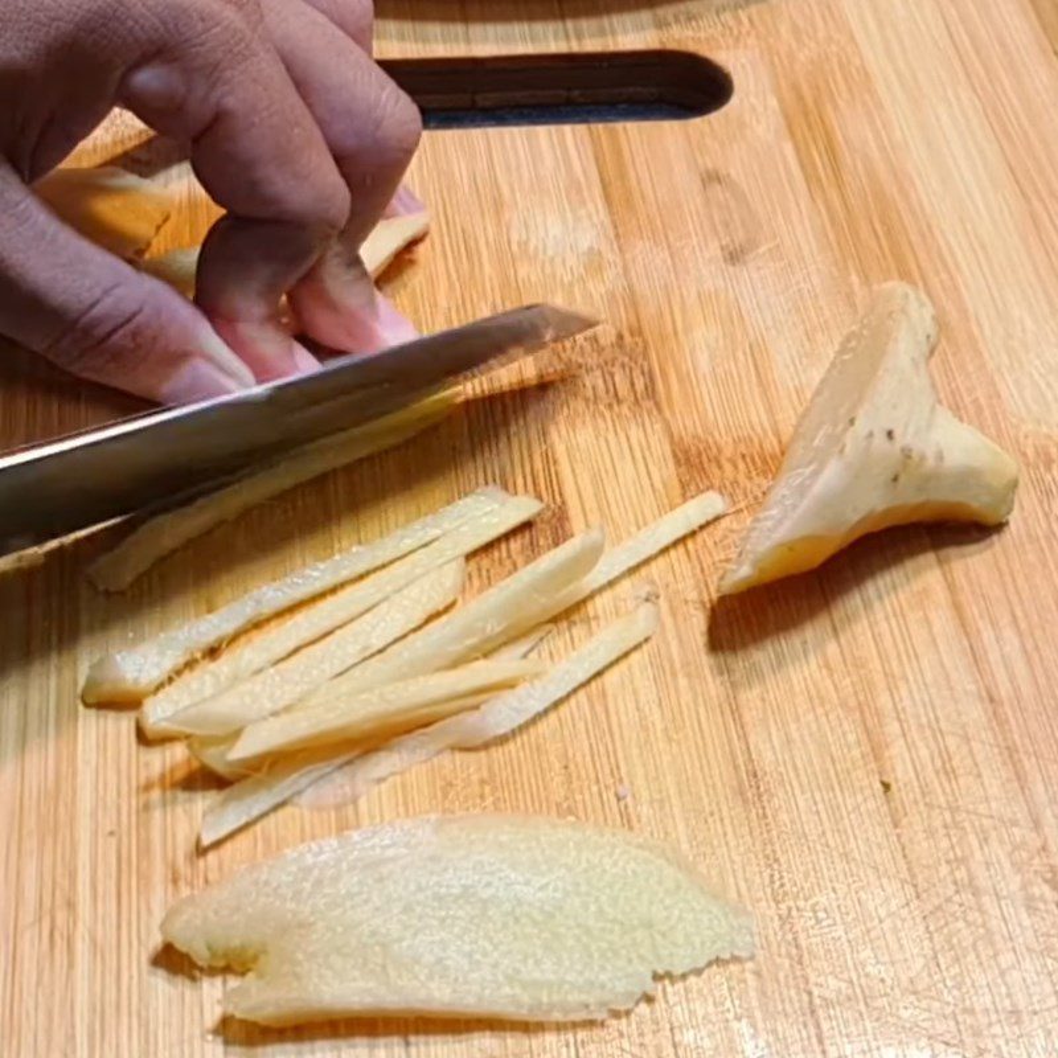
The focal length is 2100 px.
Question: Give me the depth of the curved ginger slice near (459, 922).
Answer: 33.3cm

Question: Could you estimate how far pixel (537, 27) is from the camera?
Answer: 46.6cm

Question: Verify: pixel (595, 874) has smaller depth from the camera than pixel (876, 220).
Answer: yes

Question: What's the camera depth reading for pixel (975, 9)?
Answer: 46.9cm

